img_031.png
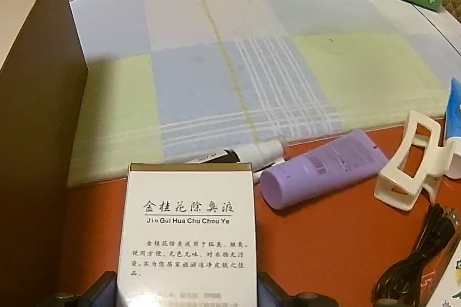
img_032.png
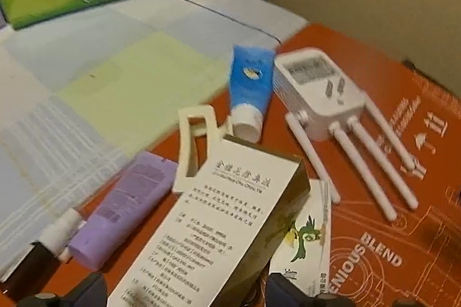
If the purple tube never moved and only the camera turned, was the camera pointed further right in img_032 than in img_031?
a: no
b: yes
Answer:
b
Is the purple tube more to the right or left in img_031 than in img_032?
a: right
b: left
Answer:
a
